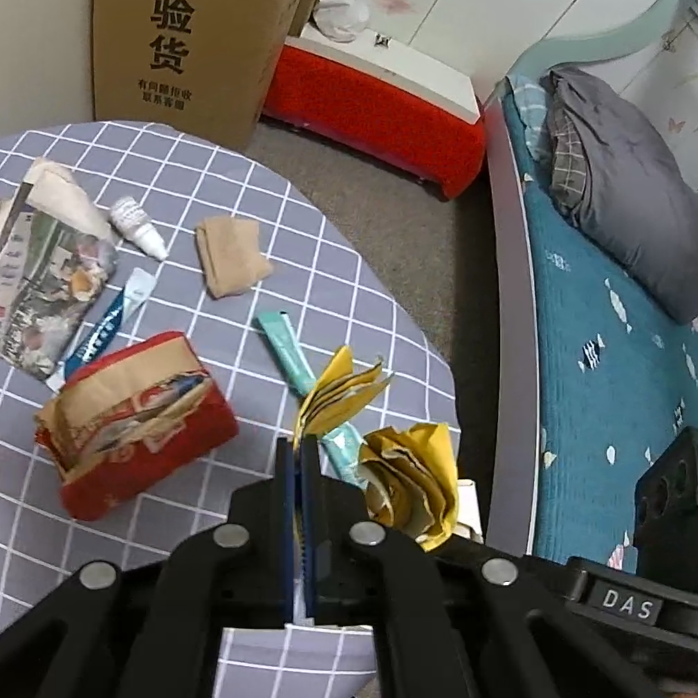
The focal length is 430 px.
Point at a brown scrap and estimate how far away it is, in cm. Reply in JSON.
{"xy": [230, 258], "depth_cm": 31.0}
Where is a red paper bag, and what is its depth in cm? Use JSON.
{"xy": [143, 427], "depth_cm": 22.1}
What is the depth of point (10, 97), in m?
0.63
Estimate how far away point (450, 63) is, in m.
1.29
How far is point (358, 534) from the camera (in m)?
0.08
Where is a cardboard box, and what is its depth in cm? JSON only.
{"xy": [191, 12], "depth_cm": 70.6}
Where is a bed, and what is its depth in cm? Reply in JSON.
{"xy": [634, 365], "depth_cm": 89.9}
